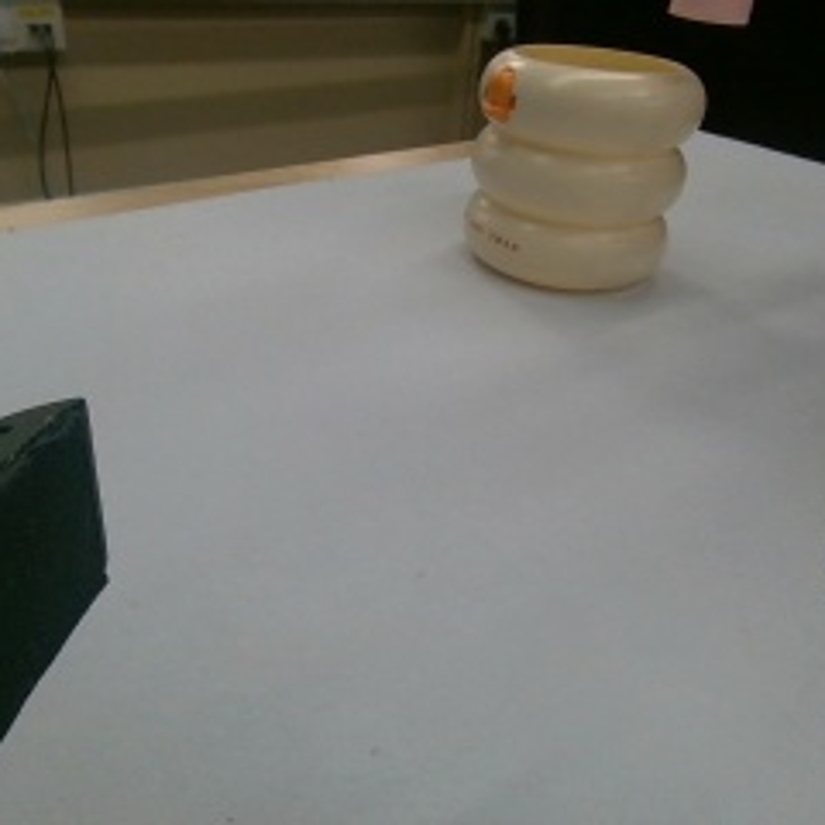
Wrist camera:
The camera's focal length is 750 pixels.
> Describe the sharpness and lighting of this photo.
Slightly blurry and dim
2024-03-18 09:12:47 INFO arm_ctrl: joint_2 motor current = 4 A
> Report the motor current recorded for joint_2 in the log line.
4 A
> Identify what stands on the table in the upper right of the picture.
It is a glossy, cream-coloured hollow object shaped like three stacked rings.
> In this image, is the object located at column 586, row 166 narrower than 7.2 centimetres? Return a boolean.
false
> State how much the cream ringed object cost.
Can't tell from the photo
